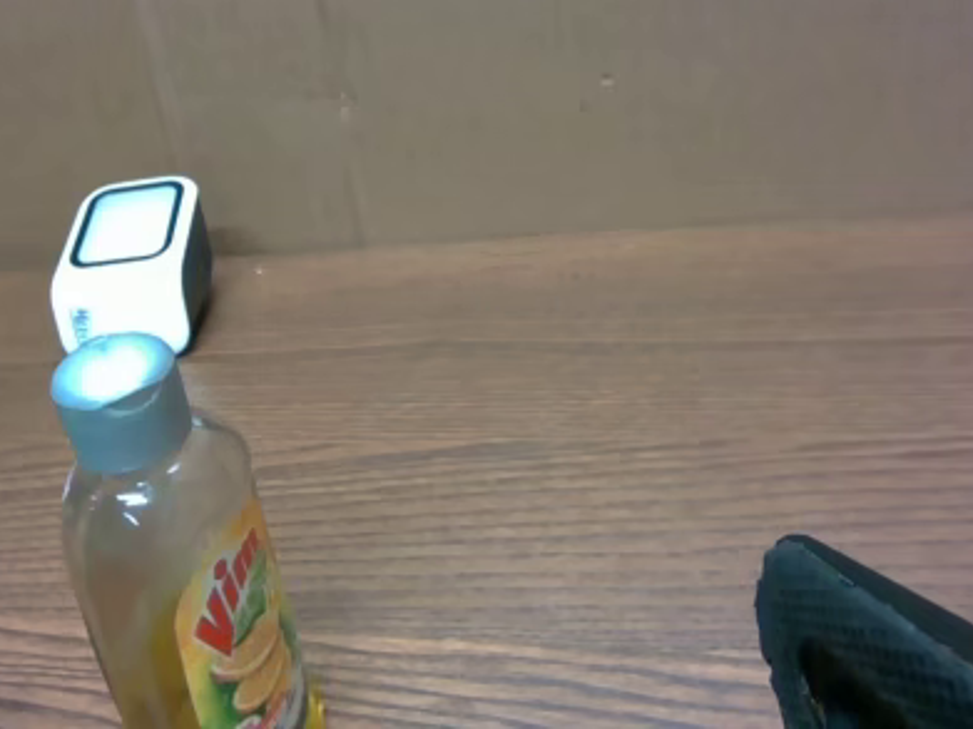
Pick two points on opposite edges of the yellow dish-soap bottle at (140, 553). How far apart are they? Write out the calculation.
Actual size ≈ 5.4 cm
Endpoints: (70, 574), (263, 517)
Apparent size = √((263 - 70)² + (574 - 517)²) = 201 px
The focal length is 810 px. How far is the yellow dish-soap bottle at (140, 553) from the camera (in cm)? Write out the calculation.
Distance from the camera = focal length · actual size / apparent size = 810 · 5.4 / 201 = 21.8 cm
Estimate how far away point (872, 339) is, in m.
0.44
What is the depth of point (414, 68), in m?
0.59
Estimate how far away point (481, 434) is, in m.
0.42
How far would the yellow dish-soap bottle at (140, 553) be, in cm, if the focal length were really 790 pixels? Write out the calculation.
Distance from the camera = focal length · actual size / apparent size = 790 · 5.4 / 201 = 21.2 cm
